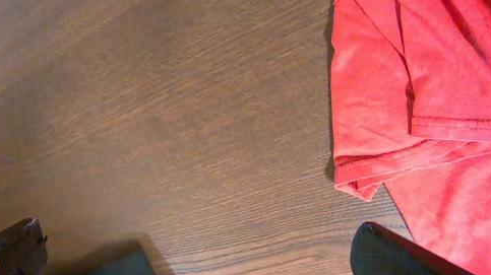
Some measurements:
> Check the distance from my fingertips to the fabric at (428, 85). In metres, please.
0.216 metres
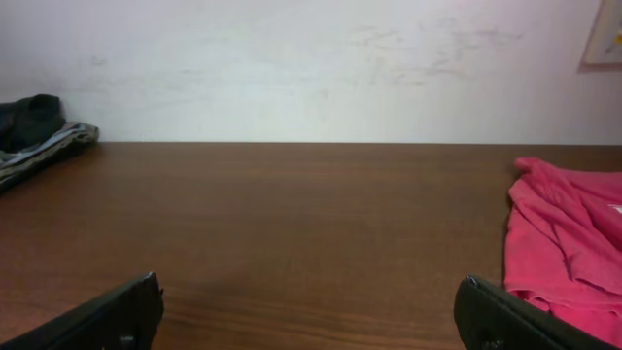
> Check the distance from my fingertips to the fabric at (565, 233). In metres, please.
0.380 metres
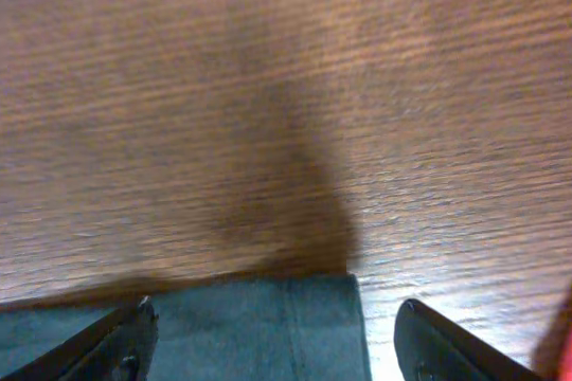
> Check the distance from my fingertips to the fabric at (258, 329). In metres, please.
0.021 metres
